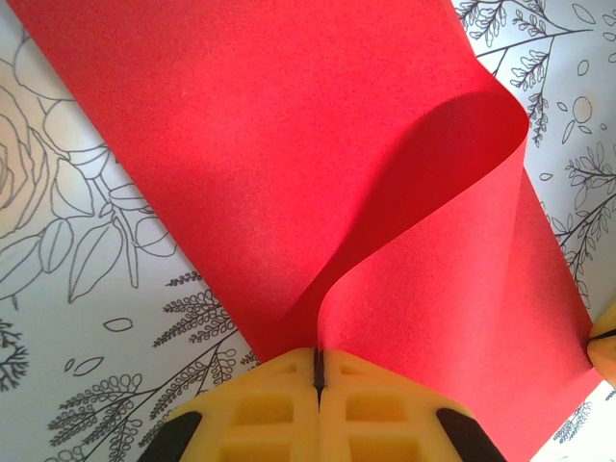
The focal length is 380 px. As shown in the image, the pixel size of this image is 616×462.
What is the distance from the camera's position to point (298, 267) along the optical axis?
9.3cm

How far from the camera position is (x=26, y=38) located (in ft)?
0.239

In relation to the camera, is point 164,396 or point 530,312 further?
point 530,312

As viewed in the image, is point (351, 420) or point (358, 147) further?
point (358, 147)

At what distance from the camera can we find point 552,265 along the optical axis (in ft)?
0.403

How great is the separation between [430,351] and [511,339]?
3.4cm

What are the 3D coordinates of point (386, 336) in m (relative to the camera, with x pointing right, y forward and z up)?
(0.020, 0.101, -0.028)

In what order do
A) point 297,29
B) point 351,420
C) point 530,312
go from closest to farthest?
point 351,420
point 297,29
point 530,312

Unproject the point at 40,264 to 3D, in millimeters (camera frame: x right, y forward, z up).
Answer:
(-55, 75, -7)

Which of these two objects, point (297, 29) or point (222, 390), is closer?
point (222, 390)

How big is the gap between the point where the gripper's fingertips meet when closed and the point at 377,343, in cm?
1.8

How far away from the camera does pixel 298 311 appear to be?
3.65 inches

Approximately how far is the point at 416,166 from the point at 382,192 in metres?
0.013

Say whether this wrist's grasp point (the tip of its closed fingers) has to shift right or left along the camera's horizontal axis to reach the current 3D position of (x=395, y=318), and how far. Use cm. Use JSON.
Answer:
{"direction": "right", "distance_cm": 2.1}

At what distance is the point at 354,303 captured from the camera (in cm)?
9.7

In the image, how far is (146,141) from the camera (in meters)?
0.080

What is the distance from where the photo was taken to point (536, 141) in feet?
0.390

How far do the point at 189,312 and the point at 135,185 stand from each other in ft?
0.100

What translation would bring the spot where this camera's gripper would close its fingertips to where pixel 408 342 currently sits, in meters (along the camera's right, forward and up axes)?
(0.025, 0.009, 0.004)

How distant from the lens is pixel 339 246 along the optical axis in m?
0.096

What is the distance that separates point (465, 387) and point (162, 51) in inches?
4.73

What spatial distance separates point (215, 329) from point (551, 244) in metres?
0.109

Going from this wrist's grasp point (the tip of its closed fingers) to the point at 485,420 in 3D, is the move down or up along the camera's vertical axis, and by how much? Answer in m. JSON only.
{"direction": "down", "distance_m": 0.025}

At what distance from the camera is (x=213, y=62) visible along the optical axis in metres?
0.084

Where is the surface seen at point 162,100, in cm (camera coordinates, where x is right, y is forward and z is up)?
(-3.2, 8.0, 2.8)

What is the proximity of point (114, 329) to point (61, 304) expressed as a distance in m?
0.012

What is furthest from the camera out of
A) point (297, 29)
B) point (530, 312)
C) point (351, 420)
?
point (530, 312)
